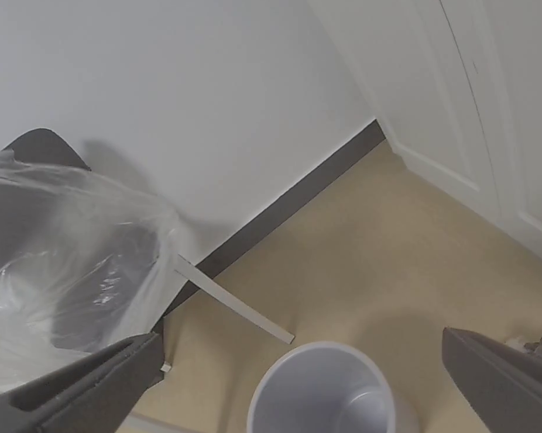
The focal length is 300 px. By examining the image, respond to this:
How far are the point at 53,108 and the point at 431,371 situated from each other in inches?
44.45

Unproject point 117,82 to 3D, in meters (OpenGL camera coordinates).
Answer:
(-0.433, 0.362, -0.743)

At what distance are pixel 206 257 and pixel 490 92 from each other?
1004 millimetres

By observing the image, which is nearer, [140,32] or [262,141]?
[140,32]

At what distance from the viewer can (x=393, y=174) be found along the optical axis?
909 millimetres

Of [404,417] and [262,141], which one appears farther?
[262,141]

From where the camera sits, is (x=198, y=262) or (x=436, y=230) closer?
(x=436, y=230)

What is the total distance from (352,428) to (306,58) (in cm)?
95.3

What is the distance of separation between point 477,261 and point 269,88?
72.6cm

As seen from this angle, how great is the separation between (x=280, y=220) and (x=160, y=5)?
791 millimetres

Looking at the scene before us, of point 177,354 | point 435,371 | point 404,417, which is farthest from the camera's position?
point 177,354

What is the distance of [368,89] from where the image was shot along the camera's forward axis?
0.666 m

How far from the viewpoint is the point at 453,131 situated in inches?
18.22

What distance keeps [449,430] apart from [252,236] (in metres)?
0.841

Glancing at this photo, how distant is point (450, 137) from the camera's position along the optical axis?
488 mm

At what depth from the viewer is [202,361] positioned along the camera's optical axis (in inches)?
35.82

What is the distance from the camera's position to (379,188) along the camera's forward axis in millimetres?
907

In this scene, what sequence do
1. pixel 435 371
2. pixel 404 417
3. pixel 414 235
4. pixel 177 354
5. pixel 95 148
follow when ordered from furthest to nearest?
1. pixel 177 354
2. pixel 95 148
3. pixel 414 235
4. pixel 435 371
5. pixel 404 417

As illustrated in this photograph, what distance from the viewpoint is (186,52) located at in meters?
0.747

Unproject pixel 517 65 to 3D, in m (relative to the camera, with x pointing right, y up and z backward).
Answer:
(0.268, 0.161, -0.239)

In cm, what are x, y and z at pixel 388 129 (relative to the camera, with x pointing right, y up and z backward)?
(30.9, 22.7, -73.8)

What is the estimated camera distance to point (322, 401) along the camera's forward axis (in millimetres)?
527

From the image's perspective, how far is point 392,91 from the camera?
56.8cm
